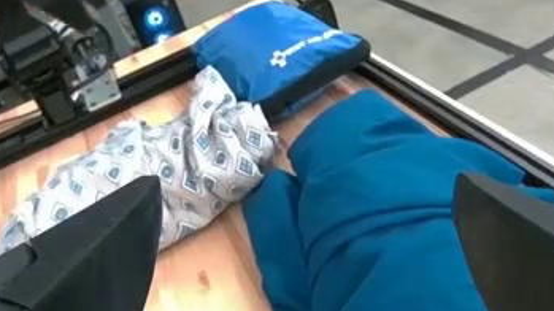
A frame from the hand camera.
Is the spot at (x=242, y=95) or is the teal cloth at (x=400, y=232) the farther one from the camera? Answer: The spot at (x=242, y=95)
Is the spot at (x=121, y=153) or is the spot at (x=8, y=13) the farther one from the camera? Answer: The spot at (x=8, y=13)
Is the spot at (x=418, y=270) or is the spot at (x=478, y=259) the farther one from the camera? Answer: The spot at (x=418, y=270)
Is the spot at (x=389, y=245) or is the spot at (x=148, y=72) the farther one from the camera? Answer: The spot at (x=148, y=72)
Estimate the distance that separates the spot at (x=418, y=270) and the spot at (x=478, y=259). [cm] Answer: Roughly 23.5 centimetres
